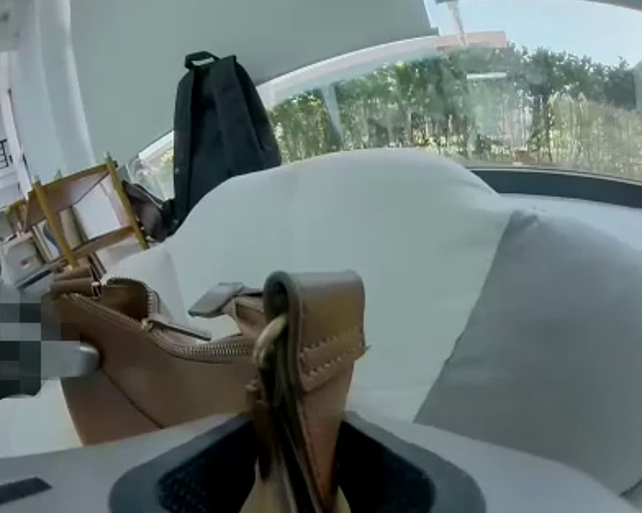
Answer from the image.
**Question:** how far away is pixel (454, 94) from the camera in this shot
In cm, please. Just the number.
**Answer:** 71.6

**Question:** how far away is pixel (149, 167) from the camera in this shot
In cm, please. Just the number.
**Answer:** 98.3

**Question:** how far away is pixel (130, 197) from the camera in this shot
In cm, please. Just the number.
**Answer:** 68.3

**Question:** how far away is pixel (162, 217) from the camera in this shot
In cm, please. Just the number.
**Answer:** 67.4

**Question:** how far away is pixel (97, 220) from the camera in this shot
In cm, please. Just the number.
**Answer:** 111.8

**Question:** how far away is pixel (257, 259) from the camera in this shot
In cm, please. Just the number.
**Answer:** 30.5

